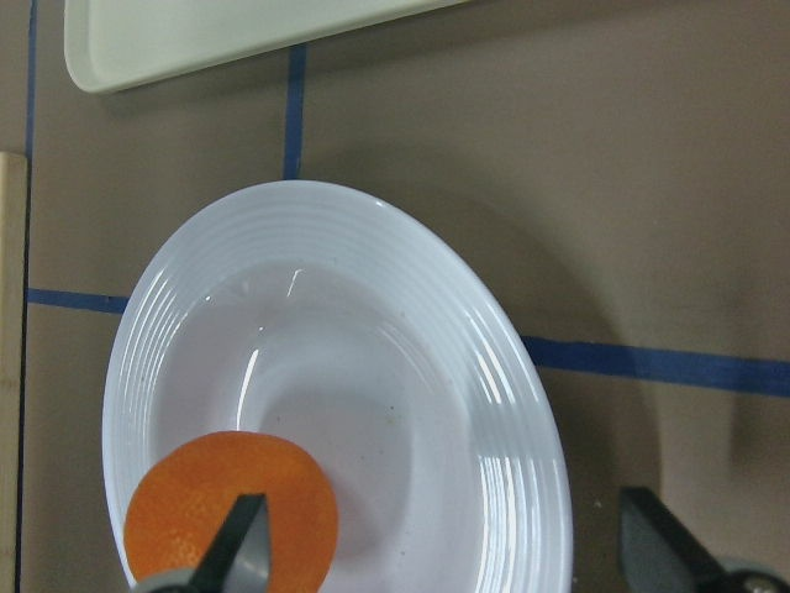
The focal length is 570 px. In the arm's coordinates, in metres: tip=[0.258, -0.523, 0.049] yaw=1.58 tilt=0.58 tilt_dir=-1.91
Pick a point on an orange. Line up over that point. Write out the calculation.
Orange: pixel (182, 500)
Where the gripper would land: (478, 482)
Offset right in the image ≈ -0.093 m
Offset up in the image ≈ -0.008 m
Image right, in the arm's axes = (cos(yaw), sin(yaw)) = (cos(1.58), sin(1.58)) = (-0.009, 1.000)
Image up, in the arm's axes = (-sin(yaw), cos(yaw)) = (-1.000, -0.009)
Move = offset right × image right + offset up × image up = -0.093 × (-0.009, 1.000) + (-0.008) × (-1.000, -0.009) = (0.009, -0.093) m
Goal = tip + move = (0.258, -0.523) + (0.009, -0.093) = (0.267, -0.616) m
Length of the move = √(0.009² + (-0.093)²) = 0.093 m
Lined up before moving (within 0.02 m)? 0.093 ≥ 0.02, so no
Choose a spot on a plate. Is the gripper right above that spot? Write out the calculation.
Plate: pixel (303, 314)
Where the gripper would land: (478, 482)
Offset right in the image ≈ -0.078 m
Offset up in the image ≈ 0.057 m
Image right, in the arm's axes = (cos(yaw), sin(yaw)) = (cos(1.58), sin(1.58)) = (-0.009, 1.000)
Image up, in the arm's axes = (-sin(yaw), cos(yaw)) = (-1.000, -0.009)
Move = offset right × image right + offset up × image up = -0.078 × (-0.009, 1.000) + 0.057 × (-1.000, -0.009) = (-0.056, -0.079) m
Goal = tip + move = (0.258, -0.523) + (-0.056, -0.079) = (0.202, -0.602) m
Length of the move = √((-0.056)² + (-0.079)²) = 0.097 m
Lined up (within 0.02 m)? 0.097 ≥ 0.02, so no
